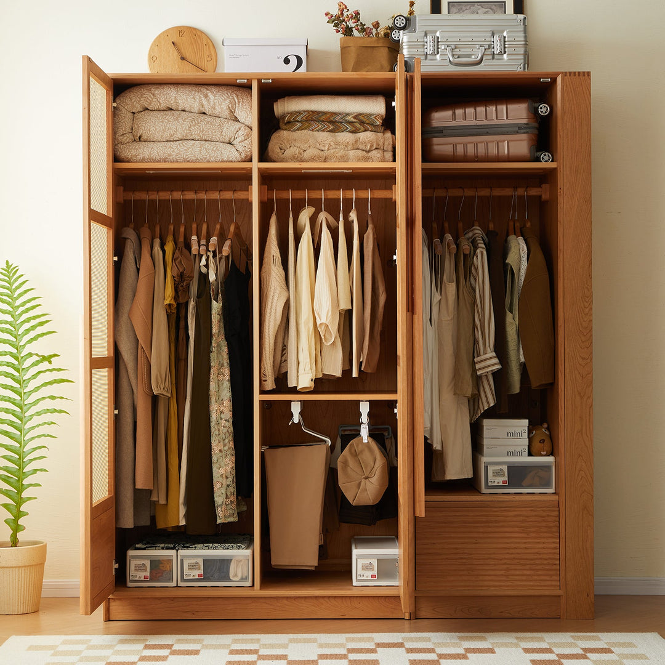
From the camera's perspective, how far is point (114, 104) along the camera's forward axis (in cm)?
298

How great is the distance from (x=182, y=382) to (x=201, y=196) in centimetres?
88

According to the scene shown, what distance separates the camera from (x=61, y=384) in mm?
3404

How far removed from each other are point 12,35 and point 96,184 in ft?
3.90

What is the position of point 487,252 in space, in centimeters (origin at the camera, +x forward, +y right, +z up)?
(311, 71, 37)

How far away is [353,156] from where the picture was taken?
3.04 meters

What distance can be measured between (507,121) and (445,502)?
1698mm

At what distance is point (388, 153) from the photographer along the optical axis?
10.1 feet

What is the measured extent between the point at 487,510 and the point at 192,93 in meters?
2.25

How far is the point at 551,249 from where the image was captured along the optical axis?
3113mm

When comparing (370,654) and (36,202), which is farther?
(36,202)

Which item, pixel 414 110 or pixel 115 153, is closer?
pixel 414 110

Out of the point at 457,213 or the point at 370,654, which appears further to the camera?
the point at 457,213

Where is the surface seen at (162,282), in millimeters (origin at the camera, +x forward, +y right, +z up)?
(3061, -758, 222)

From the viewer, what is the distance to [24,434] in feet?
10.1

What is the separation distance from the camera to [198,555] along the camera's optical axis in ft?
9.85

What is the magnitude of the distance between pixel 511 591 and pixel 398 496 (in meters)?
0.63

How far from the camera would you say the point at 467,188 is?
330 centimetres

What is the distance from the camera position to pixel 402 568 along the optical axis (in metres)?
2.79

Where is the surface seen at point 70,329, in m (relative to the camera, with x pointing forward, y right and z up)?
(3.40, -1.30, 0.01)

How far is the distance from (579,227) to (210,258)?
63.9 inches
